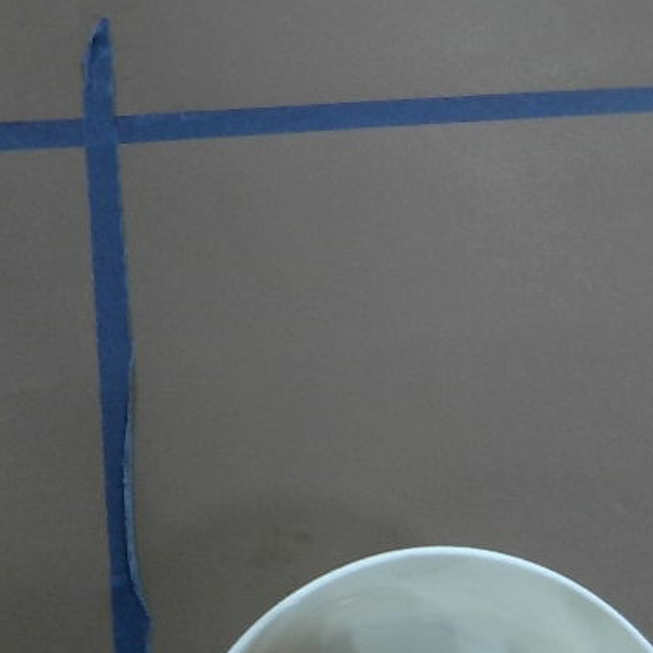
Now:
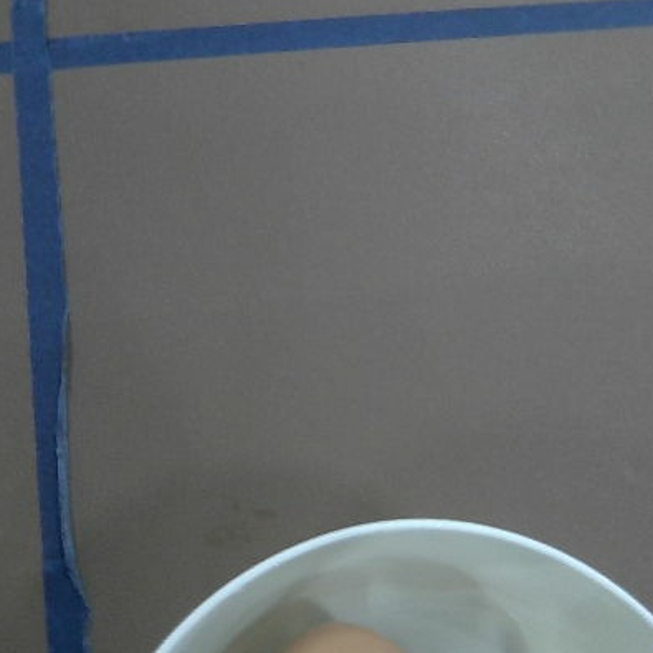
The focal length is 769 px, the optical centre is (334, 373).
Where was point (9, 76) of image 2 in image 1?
[81, 149]
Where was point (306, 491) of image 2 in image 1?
[339, 519]
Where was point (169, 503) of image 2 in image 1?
[220, 527]
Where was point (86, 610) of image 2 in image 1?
[148, 620]
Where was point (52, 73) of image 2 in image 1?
[119, 147]
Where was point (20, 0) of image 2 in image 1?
[91, 82]
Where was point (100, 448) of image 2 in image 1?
[160, 479]
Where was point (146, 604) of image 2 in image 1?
[200, 615]
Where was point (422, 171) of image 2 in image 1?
[441, 238]
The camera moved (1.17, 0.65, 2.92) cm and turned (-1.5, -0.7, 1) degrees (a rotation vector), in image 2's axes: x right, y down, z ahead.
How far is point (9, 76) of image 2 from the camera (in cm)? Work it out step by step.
Match in image 1: (81, 149)
Lens distortion: small
With the camera's turn undone = (81, 149) rotated by (1.5, 0.7, -1) degrees = (85, 132)
Shift in x = 85 - 9 = 76 px
Pixels from centre = 85 - 334 = -249 px
Depth = (focal length * move right - pixels from centre * move ahead) / shift = (769 * 1.17 - (-249) * 2.92) / 76 = (899.73 - (-727.08)) / 76 = 1626.81 / 76 = 21.4 cm
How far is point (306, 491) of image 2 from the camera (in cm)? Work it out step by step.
Match in image 1: (339, 519)
Lens distortion: small
With the camera's turn undone = (339, 519) rotated by (1.5, 0.7, -1) degrees = (351, 498)
Shift in x = 351 - 306 = 45 px
Pixels from centre = 351 - 334 = 17 px
Depth = (focal length * move right - pixels from centre * move ahead) / shift = (769 * 1.17 - 17 * 2.92) / 45 = (899.73 - 49.64) / 45 = 850.09 / 45 = 18.9 cm
